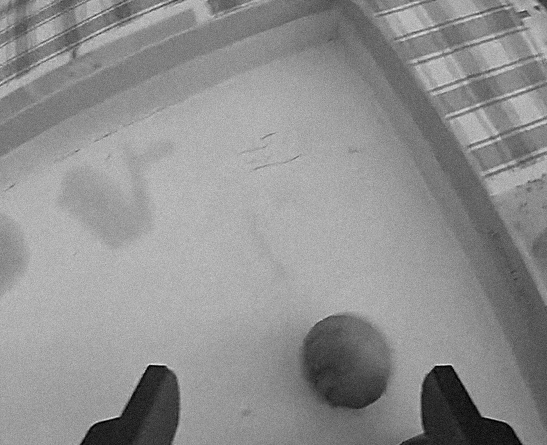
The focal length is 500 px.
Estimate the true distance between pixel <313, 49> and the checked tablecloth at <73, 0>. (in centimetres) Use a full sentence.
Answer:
A string stretched from pixel <313, 49> to the checked tablecloth at <73, 0> would measure 12.7 cm.
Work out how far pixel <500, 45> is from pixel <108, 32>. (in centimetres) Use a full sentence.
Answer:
Measured in 3D, the distance from pixel <500, 45> to pixel <108, 32> is 17.0 cm.
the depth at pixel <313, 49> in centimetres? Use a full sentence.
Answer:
Pixel <313, 49> appears at a camera distance of 18.8 cm.
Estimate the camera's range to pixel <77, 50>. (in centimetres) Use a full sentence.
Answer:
From the lens, pixel <77, 50> is about 20.2 cm away.
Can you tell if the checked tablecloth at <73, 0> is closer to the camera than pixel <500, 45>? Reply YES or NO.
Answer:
NO
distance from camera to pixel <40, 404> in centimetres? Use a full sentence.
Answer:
Pixel <40, 404> is at a depth of 15.4 cm.
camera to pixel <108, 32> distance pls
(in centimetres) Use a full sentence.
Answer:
Pixel <108, 32> appears at a camera distance of 20.3 cm.
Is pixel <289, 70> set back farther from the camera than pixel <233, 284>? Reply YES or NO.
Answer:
YES
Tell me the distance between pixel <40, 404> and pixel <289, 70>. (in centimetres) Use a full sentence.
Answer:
The estimated distance from pixel <289, 70> to pixel <40, 404> is 15.5 cm.
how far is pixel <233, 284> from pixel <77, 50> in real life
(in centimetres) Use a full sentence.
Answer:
The direct distance between pixel <77, 50> and pixel <233, 284> works out to 13.0 cm.
